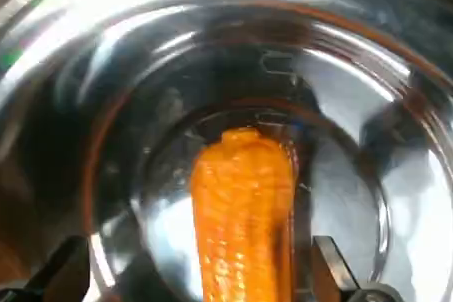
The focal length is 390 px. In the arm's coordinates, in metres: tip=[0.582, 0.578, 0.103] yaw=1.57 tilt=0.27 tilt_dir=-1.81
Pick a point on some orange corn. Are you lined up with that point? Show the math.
Orange corn: at (241, 175)
Going straight down, the gripper lands at: (218, 221)
Error right in the picture: about 0.011 m
Error up in the picture: about 0.022 m
Picture right, in the arm's axes = (cos(yaw), sin(yaw)) = (cos(1.57), sin(1.57)) = (0.001, 1.000)
Picture up, in the arm's axes = (-sin(yaw), cos(yaw)) = (-1.000, 0.001)
Move = error right * picture right + error up * picture up = 0.011 * (0.001, 1.000) + 0.022 * (-1.000, 0.001) = (-0.022, 0.011) m
Target = tip + move = (0.582, 0.578) + (-0.022, 0.011) = (0.560, 0.589) m
Distance to move = sqrt((-0.022)^2 + 0.011^2) = 0.025 m
Lined up (within 0.02 m)? 0.025 >= 0.02, so no
